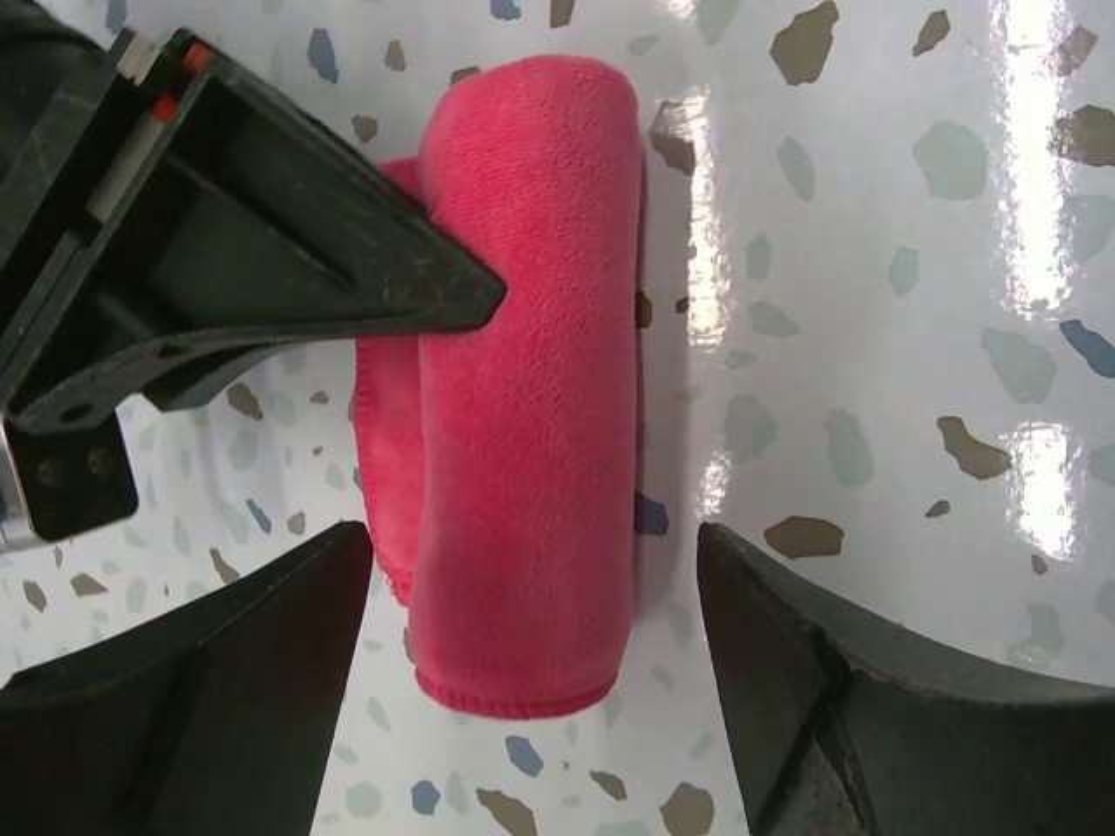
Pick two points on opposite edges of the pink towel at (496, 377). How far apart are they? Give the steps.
Real size: about 15.2 cm
Endpoints: (491, 714), (502, 68)
Size in pixels = sqrt((502 - 491)^2 + (714 - 68)^2) = 646 px
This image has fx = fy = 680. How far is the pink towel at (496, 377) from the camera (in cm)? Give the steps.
Depth = focal length * real size / size in pixels = 680 * 15.2 / 646 = 16.0 cm
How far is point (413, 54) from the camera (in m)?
0.21
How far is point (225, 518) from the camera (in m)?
0.28
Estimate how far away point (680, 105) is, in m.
0.18
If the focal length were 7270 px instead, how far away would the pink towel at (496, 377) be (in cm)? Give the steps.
Depth = focal length * real size / size in pixels = 7270 * 15.2 / 646 = 171.1 cm
